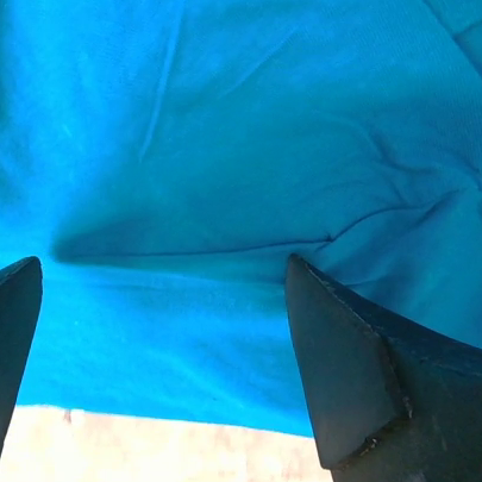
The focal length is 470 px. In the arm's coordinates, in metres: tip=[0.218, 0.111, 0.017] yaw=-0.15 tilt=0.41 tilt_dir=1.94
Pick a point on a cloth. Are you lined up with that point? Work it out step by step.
Cloth: pixel (157, 112)
Spot straight below the gripper: (166, 258)
Error right in the picture ≈ -0.002 m
Error up in the picture ≈ 0.048 m
Picture right, in the arm's axes = (cos(yaw), sin(yaw)) = (cos(-0.15), sin(-0.15)) = (0.989, -0.149)
Picture up, in the arm's axes = (-sin(yaw), cos(yaw)) = (0.149, 0.989)
Move = error right × picture right + error up × picture up = -0.002 × (0.989, -0.149) + 0.048 × (0.149, 0.989) = (0.005, 0.048) m
Target = tip + move = (0.218, 0.111) + (0.005, 0.048) = (0.223, 0.159) m
Distance to move = √(0.005² + 0.048²) = 0.048 m
Lined up (within 0.02 m)? 0.048 ≥ 0.02, so no
